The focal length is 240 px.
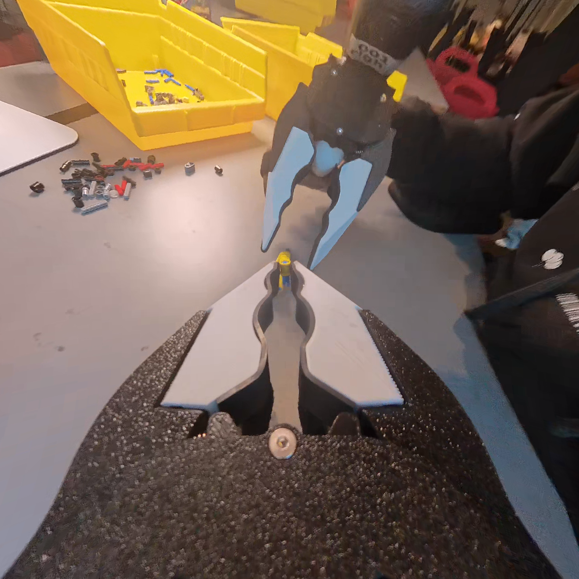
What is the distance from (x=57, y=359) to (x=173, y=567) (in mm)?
181

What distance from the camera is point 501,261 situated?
0.287 metres

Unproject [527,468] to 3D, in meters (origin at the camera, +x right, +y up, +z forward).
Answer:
(0.177, -0.133, 0.181)

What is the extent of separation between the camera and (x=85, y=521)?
4.3 centimetres

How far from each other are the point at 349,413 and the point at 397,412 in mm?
12

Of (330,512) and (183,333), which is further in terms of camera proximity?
(183,333)

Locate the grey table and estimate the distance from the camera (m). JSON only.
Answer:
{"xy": [156, 282], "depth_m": 0.209}

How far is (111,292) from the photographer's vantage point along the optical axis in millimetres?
195

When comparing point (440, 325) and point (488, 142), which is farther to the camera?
point (488, 142)

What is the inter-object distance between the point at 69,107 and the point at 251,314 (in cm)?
46.6

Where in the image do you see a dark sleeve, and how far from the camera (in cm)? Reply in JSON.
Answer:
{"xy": [469, 162], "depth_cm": 31.3}

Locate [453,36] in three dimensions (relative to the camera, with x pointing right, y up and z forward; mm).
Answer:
(1488, 2295, 2202)

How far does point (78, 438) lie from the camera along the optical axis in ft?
0.455

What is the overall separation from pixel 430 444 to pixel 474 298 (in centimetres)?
29.2

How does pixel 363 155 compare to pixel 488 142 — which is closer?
pixel 363 155

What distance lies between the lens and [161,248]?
0.759ft

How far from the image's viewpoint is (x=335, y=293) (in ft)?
0.349

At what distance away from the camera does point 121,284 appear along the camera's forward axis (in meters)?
0.200

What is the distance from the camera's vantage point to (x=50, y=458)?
13.2 cm

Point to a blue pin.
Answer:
[286, 280]
